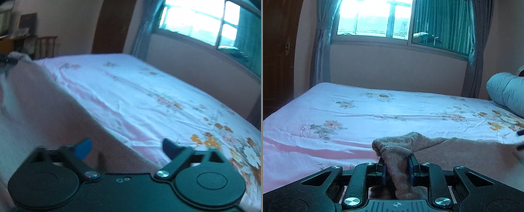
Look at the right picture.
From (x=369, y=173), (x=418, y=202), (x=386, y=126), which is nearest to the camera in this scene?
(x=418, y=202)

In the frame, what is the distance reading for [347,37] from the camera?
132.8cm

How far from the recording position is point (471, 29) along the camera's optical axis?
1.497 metres

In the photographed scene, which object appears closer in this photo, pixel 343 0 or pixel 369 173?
pixel 369 173

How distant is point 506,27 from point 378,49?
1644 millimetres

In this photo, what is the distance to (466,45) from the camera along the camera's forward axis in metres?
1.630

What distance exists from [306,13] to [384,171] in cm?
164.5

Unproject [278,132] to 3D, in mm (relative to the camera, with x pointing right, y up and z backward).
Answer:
(-271, -54, -286)

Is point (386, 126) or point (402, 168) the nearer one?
point (402, 168)

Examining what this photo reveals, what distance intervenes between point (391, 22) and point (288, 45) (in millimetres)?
1083

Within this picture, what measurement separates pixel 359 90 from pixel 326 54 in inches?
26.77

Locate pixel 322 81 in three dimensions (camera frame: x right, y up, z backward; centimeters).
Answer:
(-62.6, 23.0, -124.9)

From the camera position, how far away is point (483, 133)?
1.381ft

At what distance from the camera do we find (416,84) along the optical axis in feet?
5.099

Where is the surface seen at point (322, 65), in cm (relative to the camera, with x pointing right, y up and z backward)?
(-62.4, 37.0, -122.8)

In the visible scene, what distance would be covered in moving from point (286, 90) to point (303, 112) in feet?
3.922

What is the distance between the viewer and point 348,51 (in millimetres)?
1352

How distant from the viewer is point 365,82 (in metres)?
1.446

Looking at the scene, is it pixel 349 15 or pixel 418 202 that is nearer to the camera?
pixel 418 202

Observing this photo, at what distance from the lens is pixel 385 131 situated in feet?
1.253

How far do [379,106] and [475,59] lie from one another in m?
1.473

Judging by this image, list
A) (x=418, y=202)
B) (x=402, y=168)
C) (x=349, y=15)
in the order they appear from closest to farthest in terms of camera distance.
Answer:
1. (x=418, y=202)
2. (x=402, y=168)
3. (x=349, y=15)

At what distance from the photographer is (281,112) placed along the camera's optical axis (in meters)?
0.391
